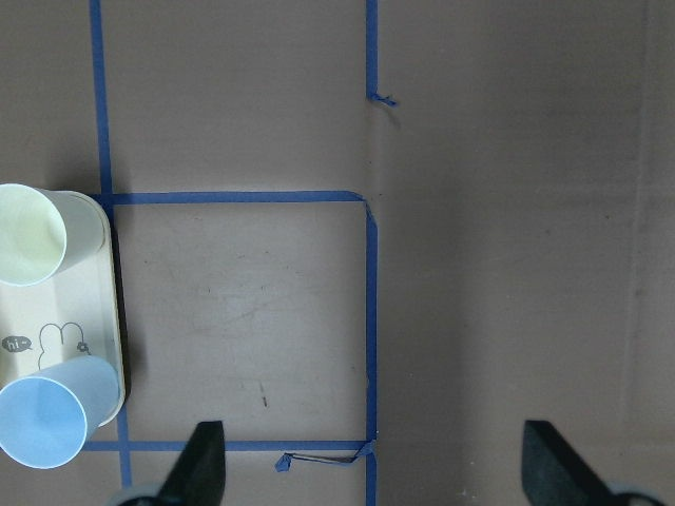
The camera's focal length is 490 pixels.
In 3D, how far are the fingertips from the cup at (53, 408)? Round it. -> about 0.40 m
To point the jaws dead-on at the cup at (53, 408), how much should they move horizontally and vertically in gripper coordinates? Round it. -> left: 0.28 m, down: 0.11 m
